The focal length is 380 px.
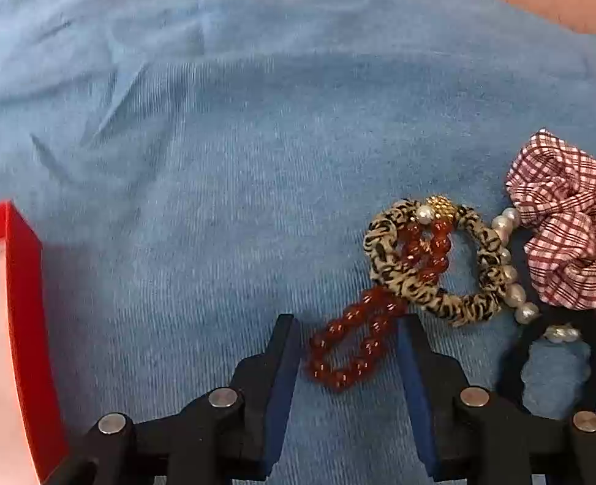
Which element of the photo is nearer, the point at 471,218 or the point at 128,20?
the point at 471,218

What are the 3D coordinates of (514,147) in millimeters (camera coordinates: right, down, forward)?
(115, -51, 172)

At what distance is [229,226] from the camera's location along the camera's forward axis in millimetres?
144

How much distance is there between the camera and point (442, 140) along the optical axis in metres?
0.170

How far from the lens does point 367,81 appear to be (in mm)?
186

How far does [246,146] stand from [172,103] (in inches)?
1.95

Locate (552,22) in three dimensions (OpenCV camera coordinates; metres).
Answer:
(0.259, -0.233, 0.277)

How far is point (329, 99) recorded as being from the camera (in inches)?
7.06

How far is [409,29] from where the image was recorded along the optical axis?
0.733ft

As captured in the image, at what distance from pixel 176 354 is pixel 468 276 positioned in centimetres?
11.2

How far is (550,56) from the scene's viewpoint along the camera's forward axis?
22.9 cm

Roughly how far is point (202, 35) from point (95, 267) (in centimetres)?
15.7

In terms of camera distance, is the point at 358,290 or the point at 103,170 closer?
the point at 358,290

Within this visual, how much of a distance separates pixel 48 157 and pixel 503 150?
23.6 cm

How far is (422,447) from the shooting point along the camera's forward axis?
71 mm

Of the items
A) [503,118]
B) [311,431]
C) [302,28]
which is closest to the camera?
[311,431]

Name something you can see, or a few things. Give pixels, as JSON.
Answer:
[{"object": "red bead bracelet", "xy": [362, 339]}, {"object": "leopard-print hair tie", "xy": [436, 262]}]

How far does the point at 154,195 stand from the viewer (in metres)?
0.150
